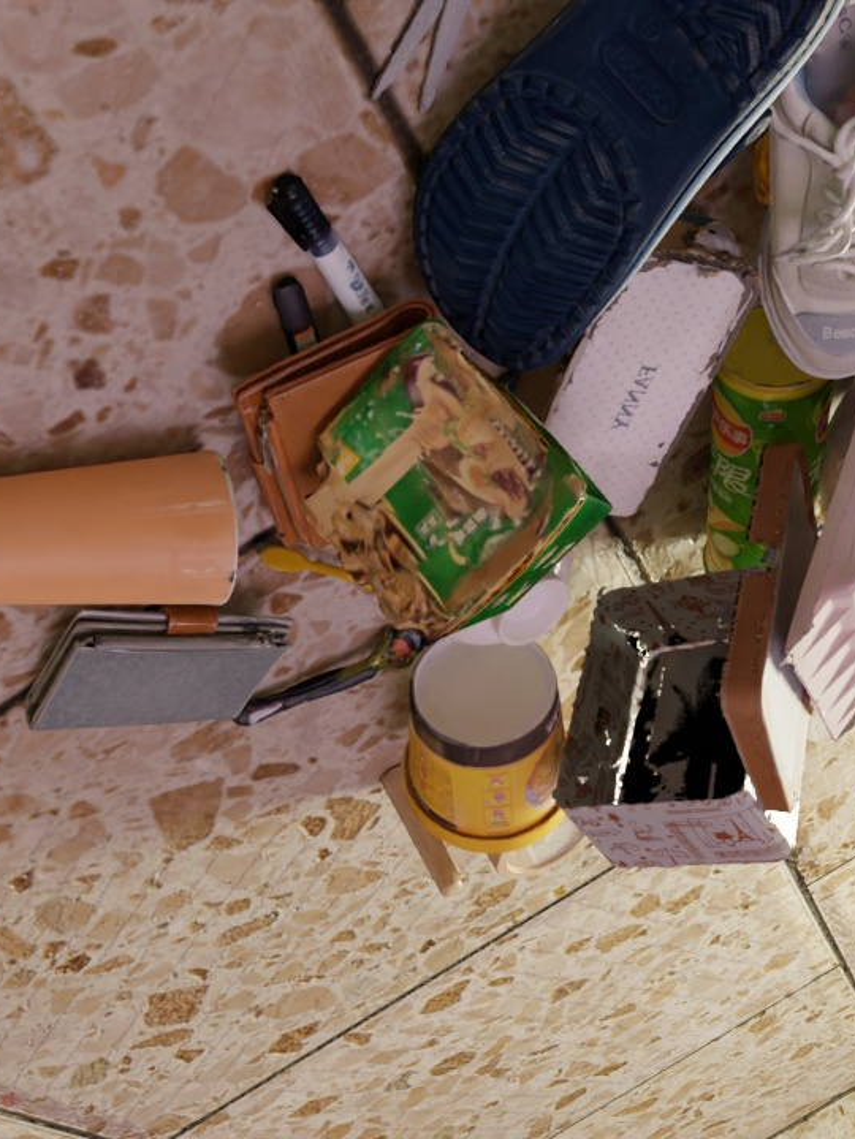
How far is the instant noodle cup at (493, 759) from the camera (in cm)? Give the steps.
Edges: (479, 645), (479, 852)
Real size ≈ 13.5 cm
Size in the image = 852 - 645 = 207 px
Focal length ≈ 1450 px
Depth = focal length * real size / size in the image = 1450 * 13.5 / 207 = 94.6 cm
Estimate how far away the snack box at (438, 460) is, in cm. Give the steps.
Edges: (350, 394), (530, 588)
Real size ≈ 12.8 cm
Size in the image = sqrt((530 - 350)^2 + (588 - 394)^2) = 265 px
Depth = focal length * real size / size in the image = 1450 * 12.8 / 265 = 70.0 cm
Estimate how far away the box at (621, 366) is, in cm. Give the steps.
Edges: (751, 263), (565, 450)
Real size ≈ 14.1 cm
Size in the image = sqrt((751 - 565)^2 + (450 - 263)^2) = 264 px
Depth = focal length * real size / size in the image = 1450 * 14.1 / 264 = 77.4 cm
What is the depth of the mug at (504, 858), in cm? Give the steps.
Edges: (381, 781), (583, 838)
Real size ≈ 14.9 cm
Size in the image = sqrt((583 - 381)^2 + (838 - 781)^2) = 210 px
Depth = focal length * real size / size in the image = 1450 * 14.9 / 210 = 102.9 cm
